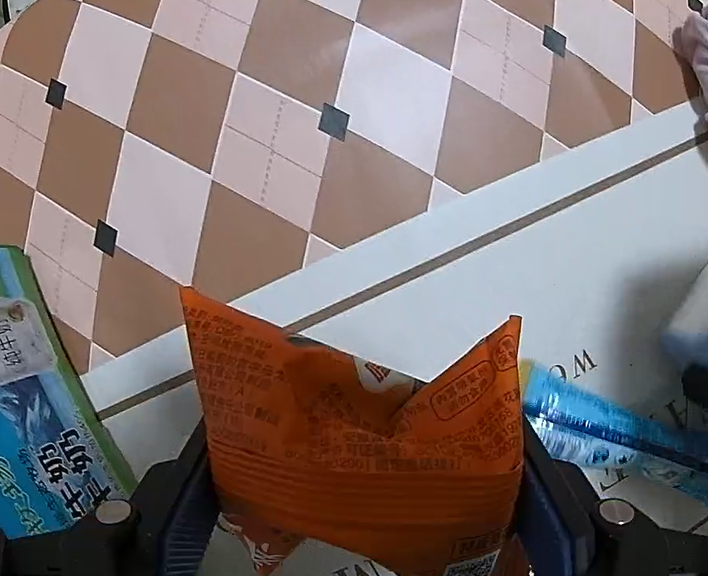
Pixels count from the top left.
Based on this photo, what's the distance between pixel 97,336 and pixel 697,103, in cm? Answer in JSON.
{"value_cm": 34.0}

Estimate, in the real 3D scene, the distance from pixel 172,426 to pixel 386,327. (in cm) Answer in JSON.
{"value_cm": 11.2}

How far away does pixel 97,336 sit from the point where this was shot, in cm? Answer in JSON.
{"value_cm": 20.8}

